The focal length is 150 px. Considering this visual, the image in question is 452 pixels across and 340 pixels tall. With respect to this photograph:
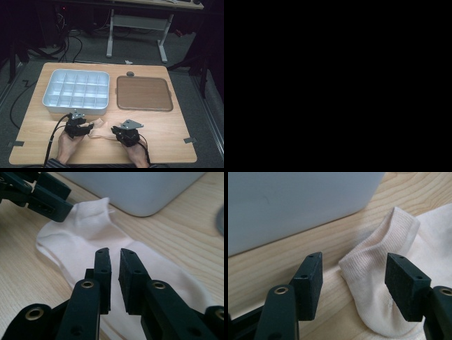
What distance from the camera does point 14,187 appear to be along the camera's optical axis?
0.124 metres

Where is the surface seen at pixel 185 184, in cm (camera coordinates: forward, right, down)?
(21.3, 9.9, -9.8)

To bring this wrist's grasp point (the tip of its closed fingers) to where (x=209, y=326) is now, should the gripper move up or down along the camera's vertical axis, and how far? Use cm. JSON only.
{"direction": "down", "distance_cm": 1.9}

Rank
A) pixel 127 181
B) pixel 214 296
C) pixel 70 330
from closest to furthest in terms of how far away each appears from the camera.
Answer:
pixel 70 330, pixel 214 296, pixel 127 181

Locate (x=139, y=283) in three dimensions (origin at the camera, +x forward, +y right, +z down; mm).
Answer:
(73, 13, 13)

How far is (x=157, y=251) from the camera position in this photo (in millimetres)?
170

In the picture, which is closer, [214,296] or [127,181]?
[214,296]

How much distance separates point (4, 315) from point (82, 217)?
119 mm

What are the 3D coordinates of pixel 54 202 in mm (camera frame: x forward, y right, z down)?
(153, -60, -55)

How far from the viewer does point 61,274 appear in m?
0.154

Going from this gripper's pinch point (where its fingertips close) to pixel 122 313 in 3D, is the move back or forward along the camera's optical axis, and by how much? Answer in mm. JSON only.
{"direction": "forward", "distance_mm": 19}

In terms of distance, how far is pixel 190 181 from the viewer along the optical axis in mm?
223

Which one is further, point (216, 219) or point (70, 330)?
point (216, 219)

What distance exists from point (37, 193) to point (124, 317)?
0.462 ft

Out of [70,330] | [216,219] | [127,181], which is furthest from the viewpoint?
[216,219]

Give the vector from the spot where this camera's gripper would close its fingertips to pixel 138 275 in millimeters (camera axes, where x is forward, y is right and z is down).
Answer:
(-41, 11, 3)

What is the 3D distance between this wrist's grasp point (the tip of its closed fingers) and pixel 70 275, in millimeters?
56

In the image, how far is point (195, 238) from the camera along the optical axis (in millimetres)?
180

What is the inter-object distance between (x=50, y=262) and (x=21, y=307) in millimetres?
52

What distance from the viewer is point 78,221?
164 millimetres

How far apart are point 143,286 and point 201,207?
0.187m

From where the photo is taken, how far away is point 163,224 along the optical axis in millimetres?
192

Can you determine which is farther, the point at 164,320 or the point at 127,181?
the point at 127,181

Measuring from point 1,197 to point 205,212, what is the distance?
22.7cm

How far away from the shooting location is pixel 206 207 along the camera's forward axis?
208mm

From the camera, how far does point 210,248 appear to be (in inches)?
6.73

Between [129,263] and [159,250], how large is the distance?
10.0cm
